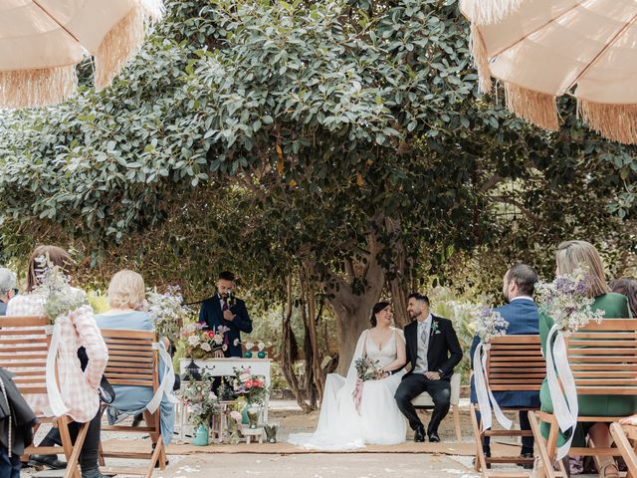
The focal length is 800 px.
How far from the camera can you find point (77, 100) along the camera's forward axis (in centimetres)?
958

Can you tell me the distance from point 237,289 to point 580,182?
6.10m

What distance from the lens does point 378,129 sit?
23.5 feet

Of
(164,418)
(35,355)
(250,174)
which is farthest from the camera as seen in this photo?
(250,174)

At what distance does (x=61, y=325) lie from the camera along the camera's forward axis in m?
4.62

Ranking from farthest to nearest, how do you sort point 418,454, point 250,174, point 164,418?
point 250,174 → point 418,454 → point 164,418

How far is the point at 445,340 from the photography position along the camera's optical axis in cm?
901

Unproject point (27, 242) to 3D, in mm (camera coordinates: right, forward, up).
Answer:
(-3822, 10555, -46)

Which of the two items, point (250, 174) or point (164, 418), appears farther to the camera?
point (250, 174)

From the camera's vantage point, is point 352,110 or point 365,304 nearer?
point 352,110

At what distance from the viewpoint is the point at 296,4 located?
25.3 ft

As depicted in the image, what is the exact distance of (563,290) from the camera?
4598 millimetres

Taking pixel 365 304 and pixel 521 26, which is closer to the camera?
pixel 521 26

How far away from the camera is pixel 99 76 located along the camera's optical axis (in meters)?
5.01

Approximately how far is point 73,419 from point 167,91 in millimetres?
4834

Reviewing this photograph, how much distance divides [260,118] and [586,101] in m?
2.91

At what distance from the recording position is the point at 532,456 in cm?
664

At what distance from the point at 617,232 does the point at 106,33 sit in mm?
9010

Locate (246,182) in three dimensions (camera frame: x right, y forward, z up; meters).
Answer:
(-0.94, 10.46, 0.73)

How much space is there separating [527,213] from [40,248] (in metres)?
7.95

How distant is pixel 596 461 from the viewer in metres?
5.48

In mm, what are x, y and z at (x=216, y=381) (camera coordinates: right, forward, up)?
(-1187, 9352, -1661)

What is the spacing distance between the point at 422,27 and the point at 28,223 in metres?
5.43
